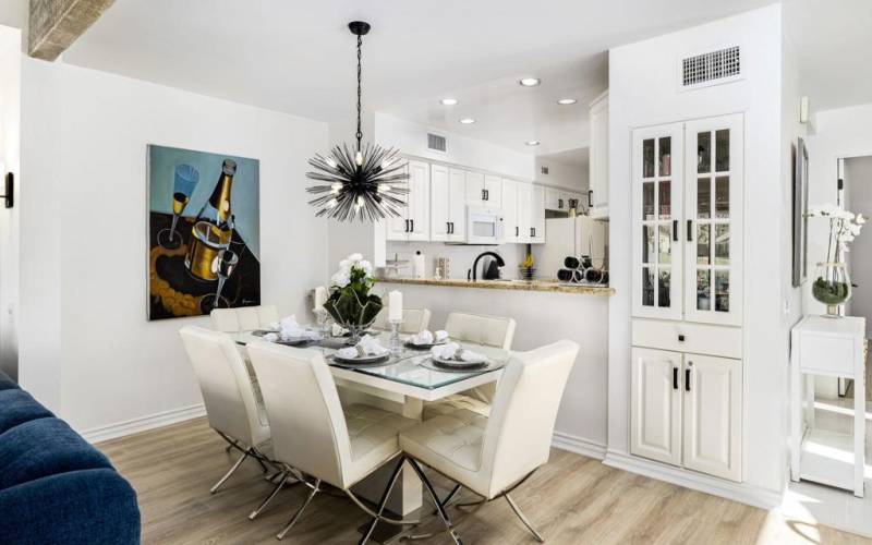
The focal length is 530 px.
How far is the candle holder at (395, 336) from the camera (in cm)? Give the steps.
Edges: (394, 320), (396, 356)
Actual size ≈ 18.8 cm
Size in the image = √((396 − 394)² + (356 − 320)²) = 36 px
Distance = focal length × actual size ÷ size in the image = 530 × 18.8 ÷ 36 = 276.8 cm
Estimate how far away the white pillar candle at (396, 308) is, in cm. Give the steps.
Edges: (395, 290), (395, 322)
Actual size ≈ 16.7 cm
Size in the image = 322 − 290 = 32 px
Distance = focal length × actual size ÷ size in the image = 530 × 16.7 ÷ 32 = 276.6 cm
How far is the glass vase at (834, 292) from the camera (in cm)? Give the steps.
Edges: (831, 262), (831, 316)
Actual size ≈ 35.6 cm
Size in the image = 316 − 262 = 54 px
Distance = focal length × actual size ÷ size in the image = 530 × 35.6 ÷ 54 = 349.4 cm
